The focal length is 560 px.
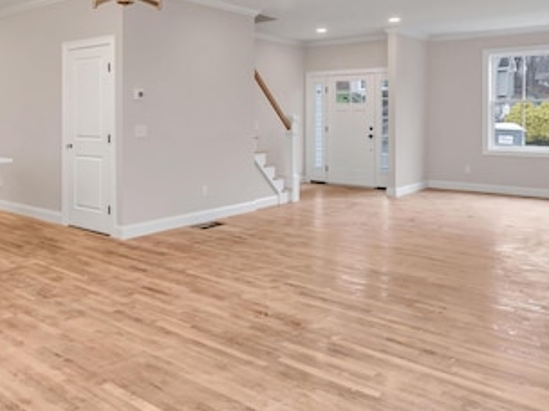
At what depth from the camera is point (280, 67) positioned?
9.97 meters

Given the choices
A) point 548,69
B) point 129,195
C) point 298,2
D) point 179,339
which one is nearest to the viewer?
point 179,339

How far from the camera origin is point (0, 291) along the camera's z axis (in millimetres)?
3821

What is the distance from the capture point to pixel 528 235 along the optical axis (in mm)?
6767

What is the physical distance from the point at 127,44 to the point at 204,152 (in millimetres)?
1673

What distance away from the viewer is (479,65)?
9.83 meters

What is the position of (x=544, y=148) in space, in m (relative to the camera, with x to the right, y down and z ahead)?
(4.04, -0.94, 9.64)

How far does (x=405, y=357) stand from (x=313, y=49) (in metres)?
8.16

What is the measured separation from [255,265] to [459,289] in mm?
1539

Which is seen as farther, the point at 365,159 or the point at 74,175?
the point at 365,159

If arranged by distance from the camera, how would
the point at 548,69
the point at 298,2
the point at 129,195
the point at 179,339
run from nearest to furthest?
1. the point at 179,339
2. the point at 129,195
3. the point at 298,2
4. the point at 548,69

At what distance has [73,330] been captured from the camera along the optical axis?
324 cm

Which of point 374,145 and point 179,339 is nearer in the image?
point 179,339

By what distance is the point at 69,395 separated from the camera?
2.50 meters

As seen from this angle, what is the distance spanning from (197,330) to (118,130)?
2791mm

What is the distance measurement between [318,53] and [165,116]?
17.3 ft

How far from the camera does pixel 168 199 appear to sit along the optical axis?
6.12 m

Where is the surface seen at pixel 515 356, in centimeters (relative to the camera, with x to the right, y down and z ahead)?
(123, 78, 341)

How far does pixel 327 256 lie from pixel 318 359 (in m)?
2.26

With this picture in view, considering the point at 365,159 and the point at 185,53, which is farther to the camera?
the point at 365,159

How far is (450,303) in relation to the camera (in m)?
4.24

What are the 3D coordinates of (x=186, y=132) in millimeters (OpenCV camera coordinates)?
(-1005, -836, 6245)

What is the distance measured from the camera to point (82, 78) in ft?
18.8
